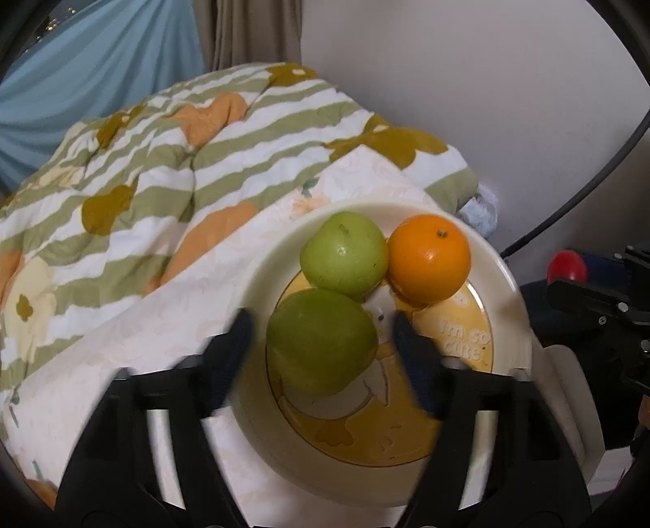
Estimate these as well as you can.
(1) Which object lies further away from the lens, the spot at (437,87) or the spot at (179,314)? Answer in JSON.
Solution: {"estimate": "spot at (437,87)"}
(2) The spot at (202,329) is it farther from camera than the spot at (245,196)? Answer in JSON.
Solution: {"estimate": false}
(3) quick check: the spot at (479,228) or the spot at (208,404) closer to cam? Answer in JSON.
Solution: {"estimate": "spot at (208,404)"}
(4) Work out how far the spot at (370,386) is from the camera's viewpoint. Report lengths in centimetres. Answer in JSON.
Solution: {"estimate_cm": 13.5}
